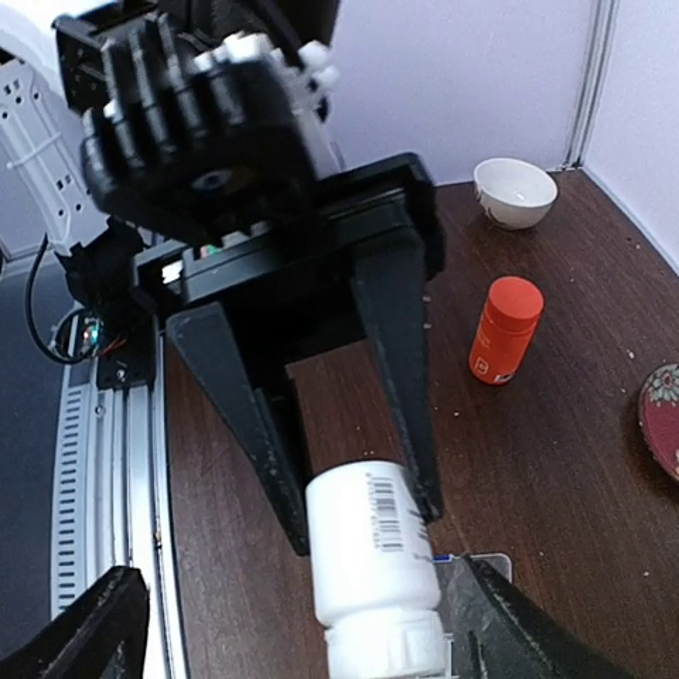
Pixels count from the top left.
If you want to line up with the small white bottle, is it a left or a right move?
To center on the small white bottle, the arm must translate right.

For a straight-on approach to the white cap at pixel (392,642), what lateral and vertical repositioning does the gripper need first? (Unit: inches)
For the TCP to aim directly at the white cap at pixel (392,642), the required in-plane correction is 0.8 inches right and 0.4 inches down.

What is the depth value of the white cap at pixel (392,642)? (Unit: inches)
From the lens, the white cap at pixel (392,642) is about 3.5 inches away.

